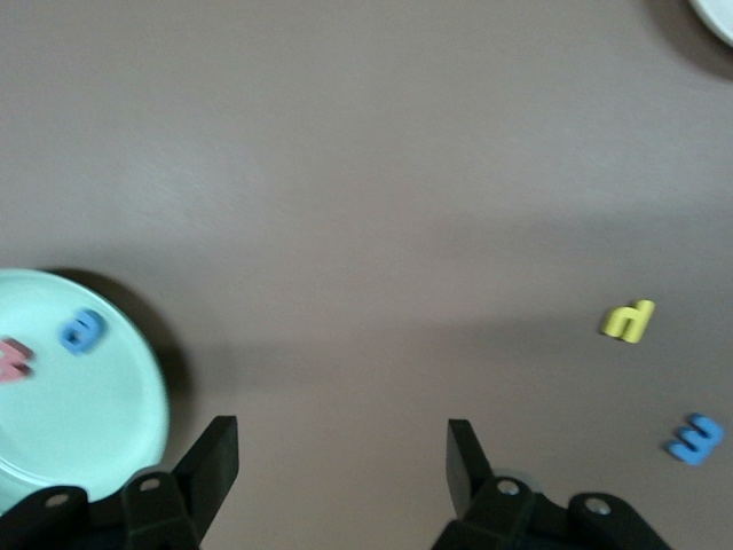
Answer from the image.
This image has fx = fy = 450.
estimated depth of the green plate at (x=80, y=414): 34.9 centimetres
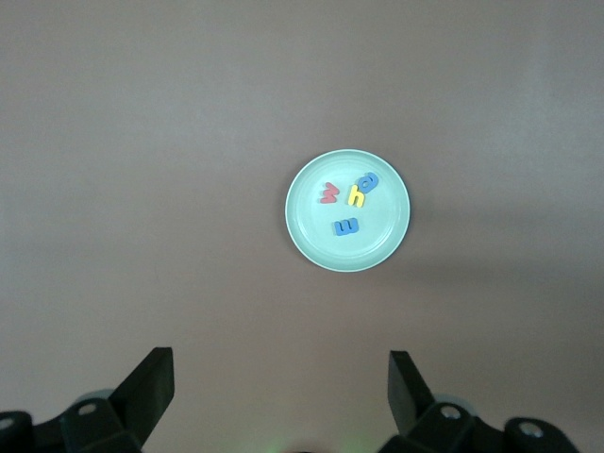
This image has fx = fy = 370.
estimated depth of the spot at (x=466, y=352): 64.5 centimetres
